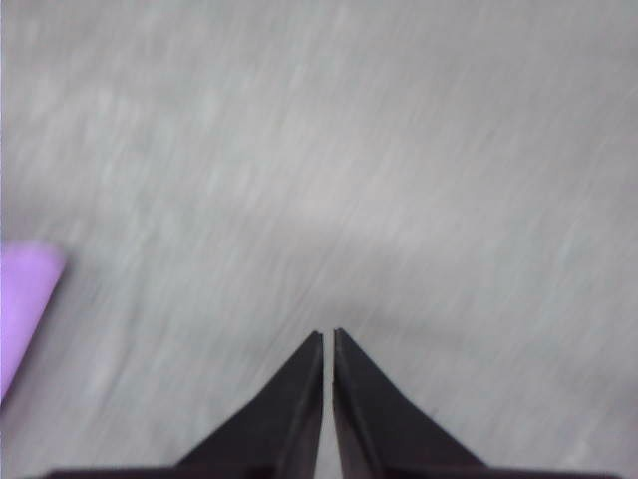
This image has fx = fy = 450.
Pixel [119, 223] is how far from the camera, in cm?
35.4 cm

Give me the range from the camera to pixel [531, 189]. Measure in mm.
409 mm

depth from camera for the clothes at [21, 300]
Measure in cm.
30.6 cm

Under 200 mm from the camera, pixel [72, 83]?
no

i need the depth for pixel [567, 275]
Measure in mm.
371 mm

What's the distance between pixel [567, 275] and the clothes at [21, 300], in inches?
16.1 in

